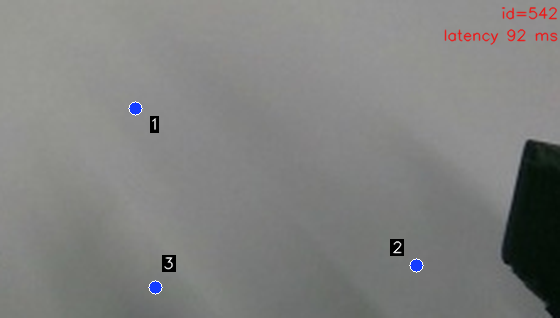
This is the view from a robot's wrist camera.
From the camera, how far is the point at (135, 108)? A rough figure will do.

about 15 cm

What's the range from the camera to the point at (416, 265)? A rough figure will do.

about 14 cm

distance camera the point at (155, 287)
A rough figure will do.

about 13 cm

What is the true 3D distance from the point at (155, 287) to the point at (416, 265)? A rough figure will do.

about 6 cm

